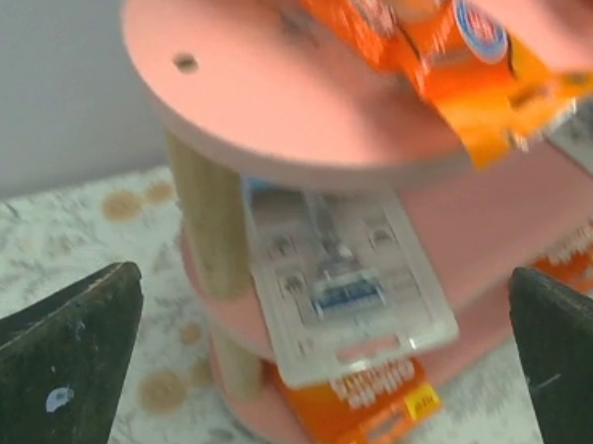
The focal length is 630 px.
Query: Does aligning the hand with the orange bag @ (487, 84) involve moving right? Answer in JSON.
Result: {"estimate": true}
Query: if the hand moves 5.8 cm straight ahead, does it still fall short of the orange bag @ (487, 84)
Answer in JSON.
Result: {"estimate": true}
